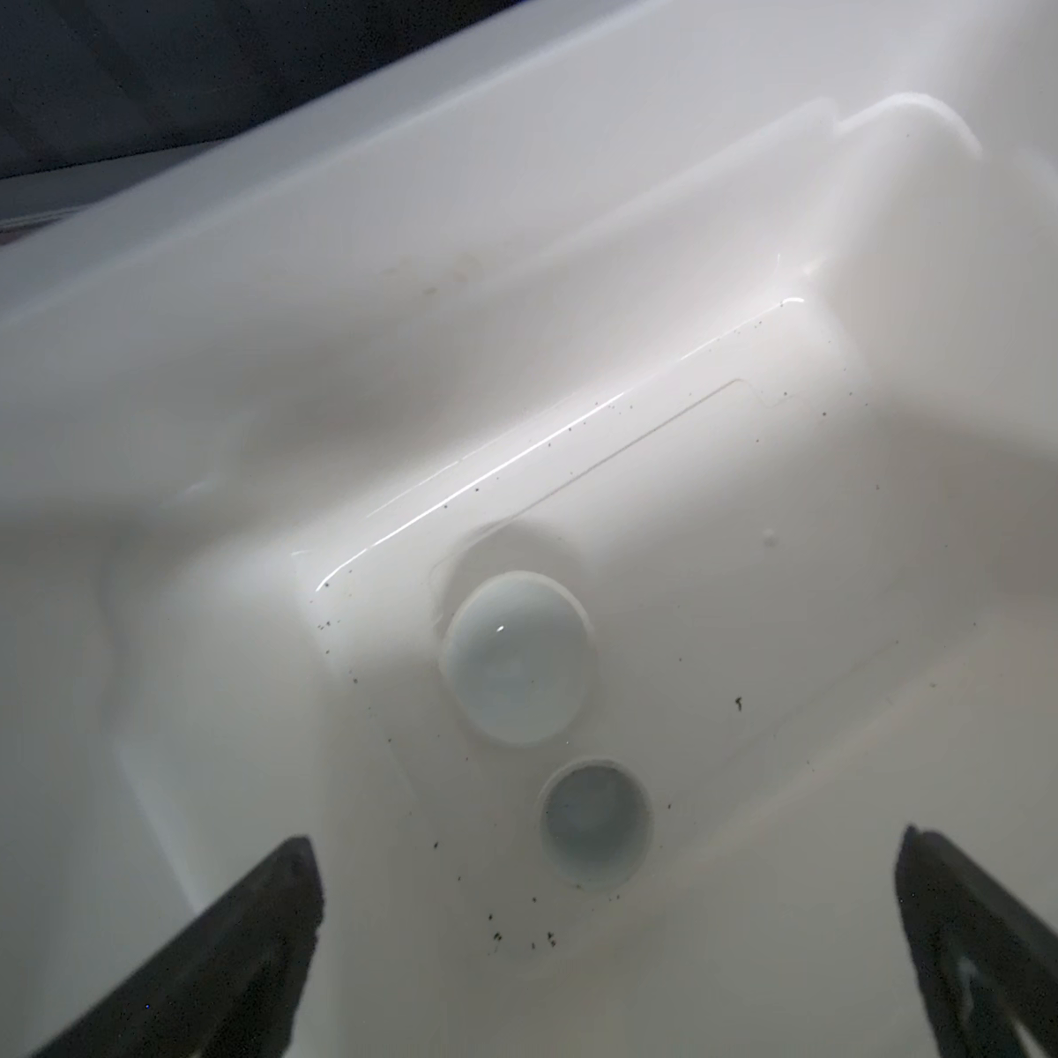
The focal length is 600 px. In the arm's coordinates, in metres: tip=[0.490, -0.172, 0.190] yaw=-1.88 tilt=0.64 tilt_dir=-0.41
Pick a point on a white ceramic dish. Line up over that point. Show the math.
White ceramic dish: pixel (912, 336)
Going straight down, the gripper lands at: (575, 726)
Gap right in the image ≈ 0.146 m
Gap up in the image ≈ 0.156 m
Image right, in the arm's axes = (cos(yaw), sin(yaw)) = (cos(-1.88), sin(-1.88)) = (-0.304, -0.953)
Image up, in the arm's axes = (-sin(yaw), cos(yaw)) = (0.953, -0.304)
Move = gap right × image right + gap up × image up = 0.146 × (-0.304, -0.953) + 0.156 × (0.953, -0.304) = (0.104, -0.187) m
New position = tip + move = (0.490, -0.172) + (0.104, -0.187) = (0.594, -0.359) m
Distance to move = √(0.104² + (-0.187)²) = 0.214 m
Lined up already (within 0.02 m)? 0.214 ≥ 0.02, so no
